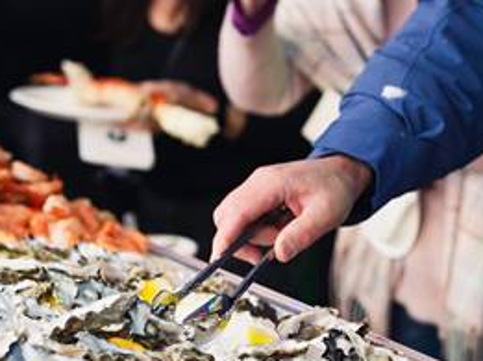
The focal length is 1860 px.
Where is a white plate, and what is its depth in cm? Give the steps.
Location: (63, 104)
Edge pixels: (10, 93), (128, 119)
Size in the image = √((128 - 10)² + (119 - 93)²) = 121 px
Actual size ≈ 20.5 cm
Distance = focal length × actual size / size in the image = 1860 × 20.5 / 121 = 315.1 cm
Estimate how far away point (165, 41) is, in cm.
350.9
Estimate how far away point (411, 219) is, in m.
2.836
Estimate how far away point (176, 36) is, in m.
3.474
